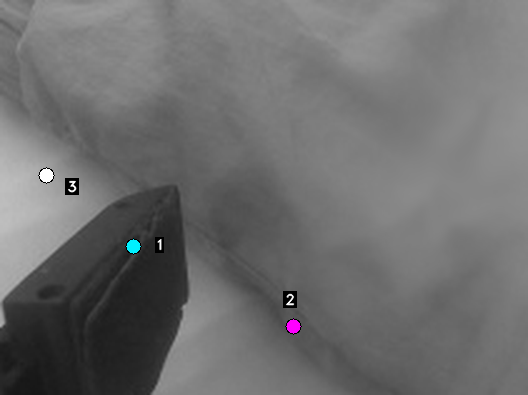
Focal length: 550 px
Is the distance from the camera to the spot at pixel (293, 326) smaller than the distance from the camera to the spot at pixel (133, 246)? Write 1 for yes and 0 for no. 0
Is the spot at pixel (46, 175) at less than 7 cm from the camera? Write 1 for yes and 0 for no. 0
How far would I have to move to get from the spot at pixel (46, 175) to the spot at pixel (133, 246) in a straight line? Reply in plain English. The direct distance between the spot at pixel (46, 175) and the spot at pixel (133, 246) works out to 9.2 cm.
